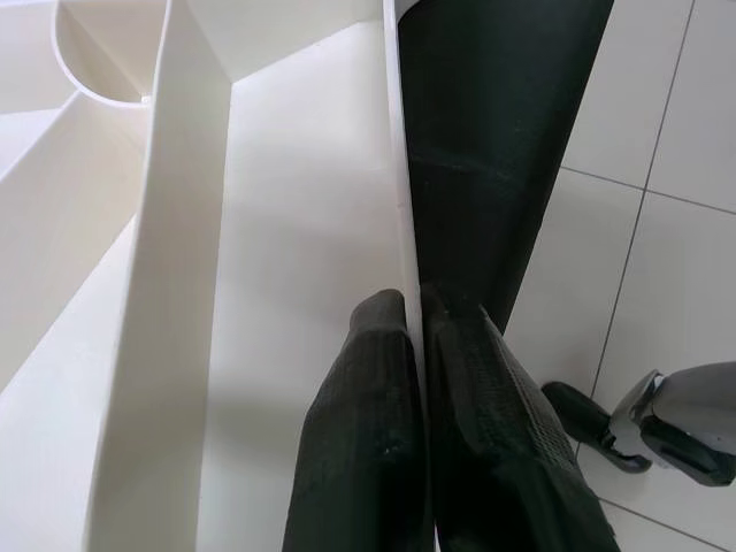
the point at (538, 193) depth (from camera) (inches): 6.7
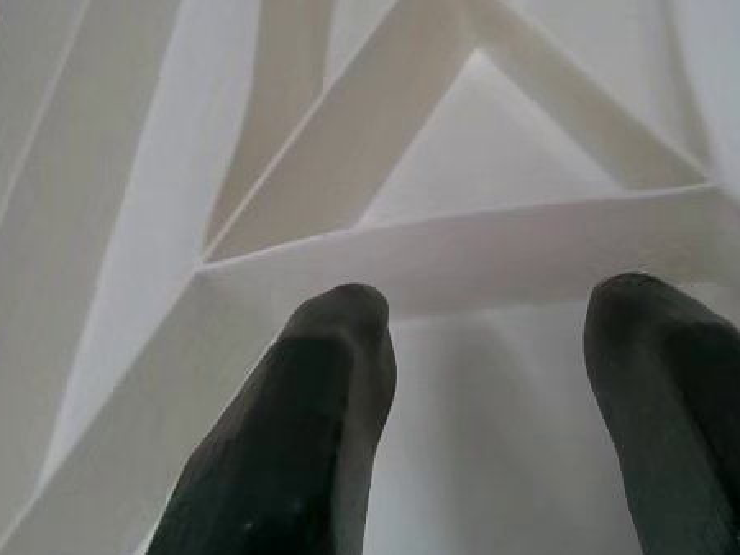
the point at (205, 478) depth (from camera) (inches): 2.5
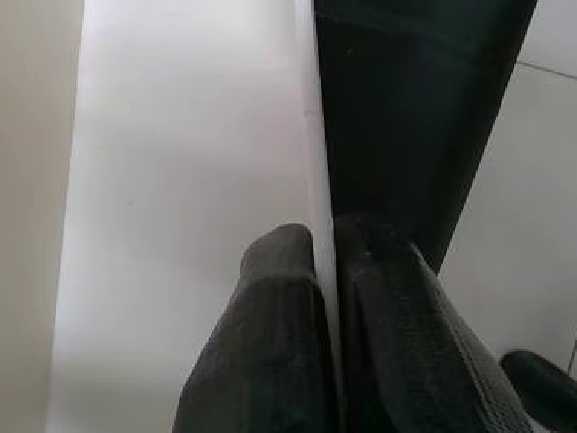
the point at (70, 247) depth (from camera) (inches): 6.1
